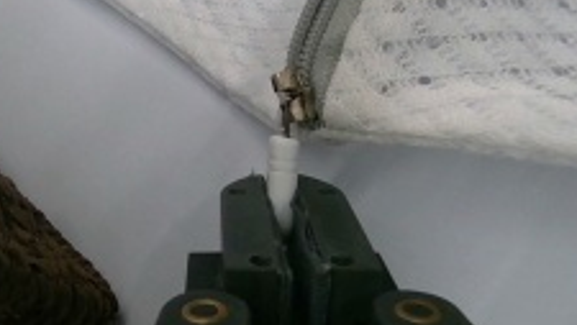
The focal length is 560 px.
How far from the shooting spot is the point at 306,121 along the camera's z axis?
0.338ft

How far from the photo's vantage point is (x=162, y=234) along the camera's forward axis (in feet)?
0.398

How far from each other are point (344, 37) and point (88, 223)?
2.78 inches

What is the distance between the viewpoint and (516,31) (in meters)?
0.123

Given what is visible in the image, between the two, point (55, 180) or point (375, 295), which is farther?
point (55, 180)

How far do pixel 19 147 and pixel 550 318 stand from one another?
0.125 meters

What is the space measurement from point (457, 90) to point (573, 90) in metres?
0.022

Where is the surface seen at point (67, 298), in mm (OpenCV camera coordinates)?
(-39, 24, 94)

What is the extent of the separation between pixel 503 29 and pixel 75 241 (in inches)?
4.13

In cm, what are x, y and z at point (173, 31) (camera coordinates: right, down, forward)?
(-3.0, -3.4, 14.3)

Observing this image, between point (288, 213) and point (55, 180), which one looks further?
point (55, 180)

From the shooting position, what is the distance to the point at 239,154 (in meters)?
0.126

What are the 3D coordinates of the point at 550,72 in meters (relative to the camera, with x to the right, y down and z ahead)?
(0.050, -0.017, 0.116)

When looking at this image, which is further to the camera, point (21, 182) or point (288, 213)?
point (21, 182)

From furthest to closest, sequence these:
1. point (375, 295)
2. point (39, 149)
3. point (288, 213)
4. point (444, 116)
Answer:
point (39, 149) → point (444, 116) → point (288, 213) → point (375, 295)

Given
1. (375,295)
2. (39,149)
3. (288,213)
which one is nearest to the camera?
(375,295)

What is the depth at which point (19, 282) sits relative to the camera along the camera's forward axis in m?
0.083

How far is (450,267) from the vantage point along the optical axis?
0.109 metres

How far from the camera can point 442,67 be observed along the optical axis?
12.0 cm

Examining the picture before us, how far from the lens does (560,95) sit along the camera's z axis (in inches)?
4.47

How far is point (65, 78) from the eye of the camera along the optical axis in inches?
5.66

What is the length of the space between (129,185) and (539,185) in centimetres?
8.6
